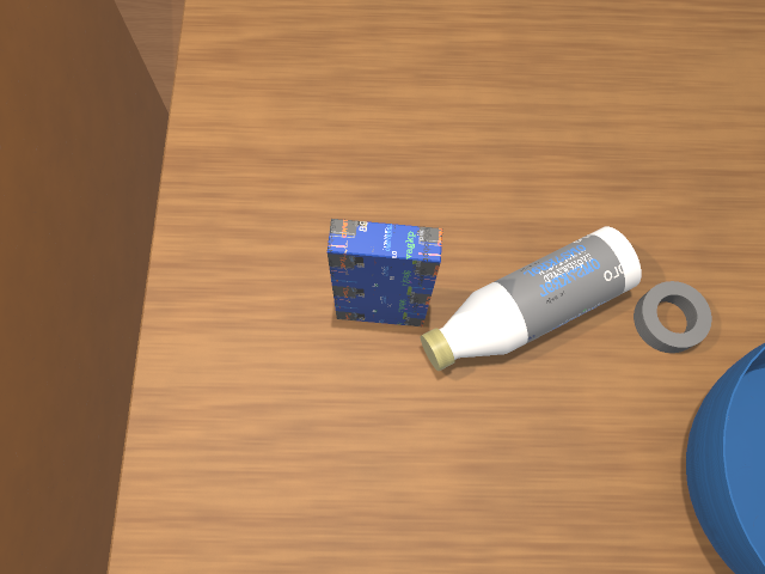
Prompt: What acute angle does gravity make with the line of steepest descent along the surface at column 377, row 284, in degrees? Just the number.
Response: 0

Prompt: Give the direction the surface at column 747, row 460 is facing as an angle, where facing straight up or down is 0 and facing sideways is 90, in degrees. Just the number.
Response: 0

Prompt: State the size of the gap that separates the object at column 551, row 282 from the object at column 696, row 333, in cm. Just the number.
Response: 1.2

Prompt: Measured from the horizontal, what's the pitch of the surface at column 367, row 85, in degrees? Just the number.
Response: 0

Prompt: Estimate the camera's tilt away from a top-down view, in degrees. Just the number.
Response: 19

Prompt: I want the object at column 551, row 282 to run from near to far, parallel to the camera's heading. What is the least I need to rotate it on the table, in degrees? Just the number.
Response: 59

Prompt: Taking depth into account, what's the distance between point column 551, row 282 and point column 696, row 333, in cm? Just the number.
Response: 12.8

